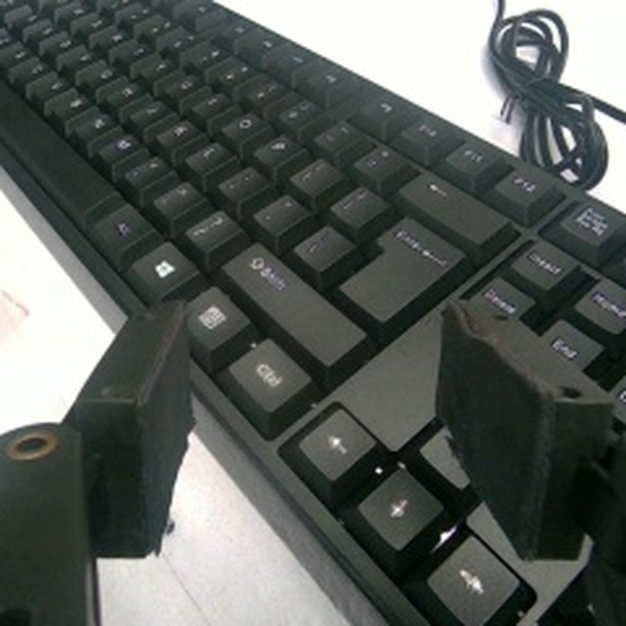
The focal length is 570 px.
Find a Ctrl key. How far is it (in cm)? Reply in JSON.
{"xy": [264, 382], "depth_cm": 14.0}
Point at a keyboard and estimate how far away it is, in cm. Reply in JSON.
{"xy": [259, 191], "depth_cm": 17.9}
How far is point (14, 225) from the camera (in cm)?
21.2
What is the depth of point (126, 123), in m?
0.214
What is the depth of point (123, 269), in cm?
17.0
